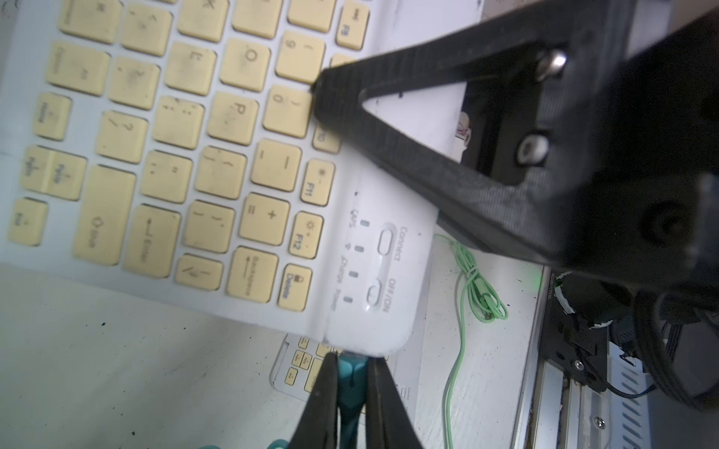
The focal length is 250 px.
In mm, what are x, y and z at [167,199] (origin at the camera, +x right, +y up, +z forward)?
(-61, 6, 81)

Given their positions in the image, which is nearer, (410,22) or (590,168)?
(590,168)

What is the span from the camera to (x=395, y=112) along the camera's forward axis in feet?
0.256

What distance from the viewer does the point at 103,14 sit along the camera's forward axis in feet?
0.264

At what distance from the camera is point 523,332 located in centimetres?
31.6

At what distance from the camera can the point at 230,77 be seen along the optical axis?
0.082 meters

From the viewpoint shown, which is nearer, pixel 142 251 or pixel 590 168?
pixel 590 168

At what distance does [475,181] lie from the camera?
0.066 metres

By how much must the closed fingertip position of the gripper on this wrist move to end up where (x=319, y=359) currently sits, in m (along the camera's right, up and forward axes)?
(-0.039, -0.089, 0.175)

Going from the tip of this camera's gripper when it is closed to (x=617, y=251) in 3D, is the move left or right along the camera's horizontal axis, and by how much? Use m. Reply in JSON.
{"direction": "right", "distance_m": 0.056}

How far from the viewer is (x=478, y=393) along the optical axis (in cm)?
27.3

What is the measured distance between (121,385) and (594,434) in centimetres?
48.0

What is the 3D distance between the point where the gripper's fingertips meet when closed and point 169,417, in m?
0.252

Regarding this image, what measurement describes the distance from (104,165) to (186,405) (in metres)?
0.253

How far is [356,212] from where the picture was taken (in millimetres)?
82

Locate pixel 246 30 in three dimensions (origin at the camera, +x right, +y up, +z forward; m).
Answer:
(-0.035, 0.058, 0.081)

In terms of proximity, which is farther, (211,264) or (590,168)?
(211,264)

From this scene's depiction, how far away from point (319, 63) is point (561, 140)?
0.073 m

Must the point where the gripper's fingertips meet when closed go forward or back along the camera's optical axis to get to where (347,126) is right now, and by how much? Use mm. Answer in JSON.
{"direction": "back", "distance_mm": 20}

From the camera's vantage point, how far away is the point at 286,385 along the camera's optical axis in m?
0.255

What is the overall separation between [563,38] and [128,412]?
1.228 ft

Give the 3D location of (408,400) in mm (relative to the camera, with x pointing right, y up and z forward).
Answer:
(54, -172, 257)

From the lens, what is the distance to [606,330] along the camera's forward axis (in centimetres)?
31.3
